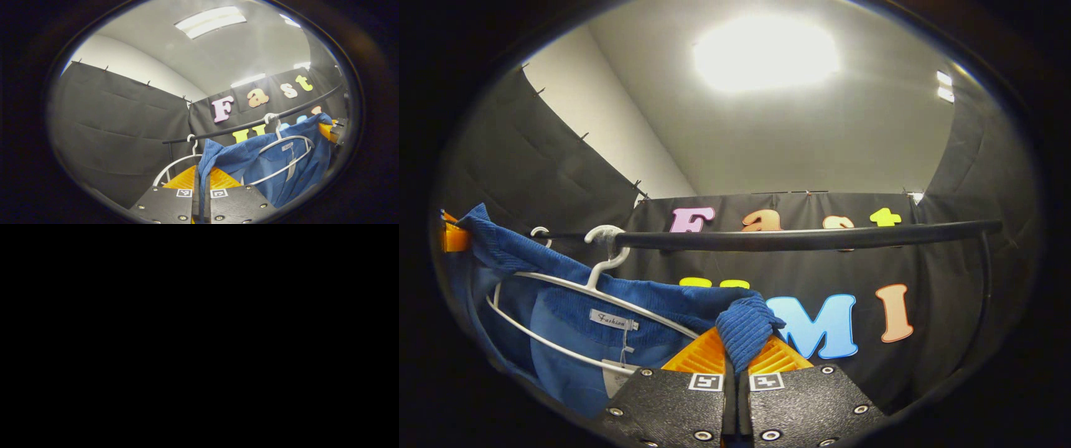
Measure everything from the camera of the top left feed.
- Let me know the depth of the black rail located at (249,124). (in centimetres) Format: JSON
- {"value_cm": 28.2}
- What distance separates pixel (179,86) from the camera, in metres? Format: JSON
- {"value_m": 1.942}
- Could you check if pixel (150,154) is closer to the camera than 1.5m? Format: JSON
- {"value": true}
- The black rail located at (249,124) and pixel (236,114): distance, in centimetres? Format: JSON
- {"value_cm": 80.5}
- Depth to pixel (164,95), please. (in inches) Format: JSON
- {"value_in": 48.3}
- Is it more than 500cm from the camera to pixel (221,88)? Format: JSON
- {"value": false}
